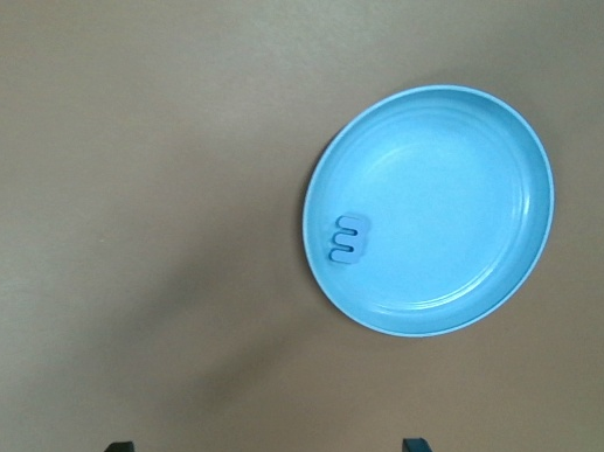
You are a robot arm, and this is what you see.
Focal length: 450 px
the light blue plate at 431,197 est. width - 20 centimetres
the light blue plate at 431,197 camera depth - 37 centimetres
